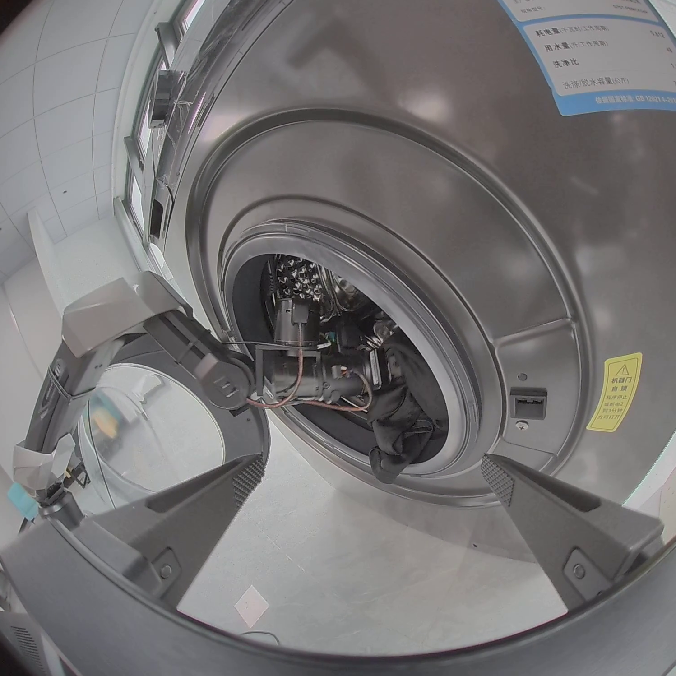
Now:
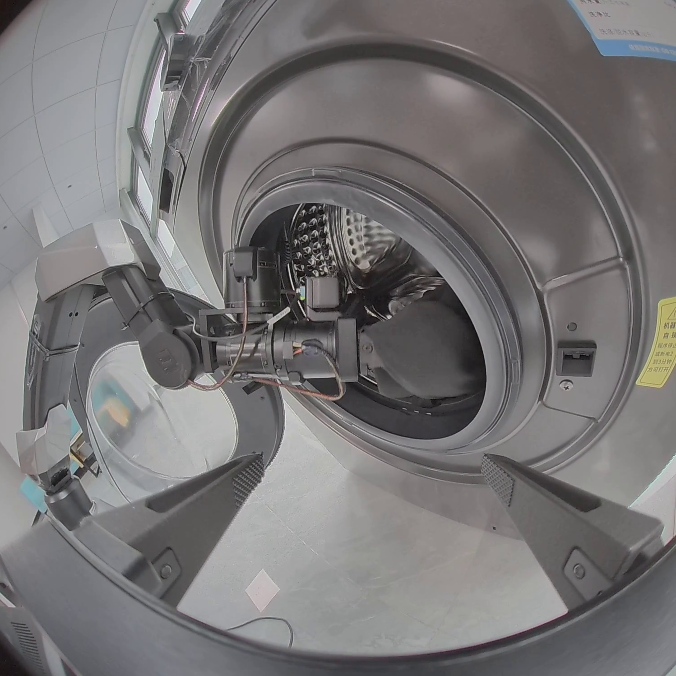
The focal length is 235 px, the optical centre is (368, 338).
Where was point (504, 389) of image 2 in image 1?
[465, 426]
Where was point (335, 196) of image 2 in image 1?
[306, 251]
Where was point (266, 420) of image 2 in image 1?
[252, 440]
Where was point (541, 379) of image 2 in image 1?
[499, 419]
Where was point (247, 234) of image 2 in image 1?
[231, 272]
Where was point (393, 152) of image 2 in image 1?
[355, 215]
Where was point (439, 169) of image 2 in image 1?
[396, 233]
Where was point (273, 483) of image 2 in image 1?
[261, 499]
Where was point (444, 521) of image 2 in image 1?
[428, 539]
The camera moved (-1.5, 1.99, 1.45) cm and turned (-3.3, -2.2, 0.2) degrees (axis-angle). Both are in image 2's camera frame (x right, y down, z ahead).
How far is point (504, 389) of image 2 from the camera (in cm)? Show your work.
Same point in image 1: (465, 426)
Lens distortion: too large to triangulate
Estimated depth ≈ 14.2 cm
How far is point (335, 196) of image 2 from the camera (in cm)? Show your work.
Same point in image 1: (306, 251)
Lens distortion: too large to triangulate
Estimated depth ≈ 12.5 cm
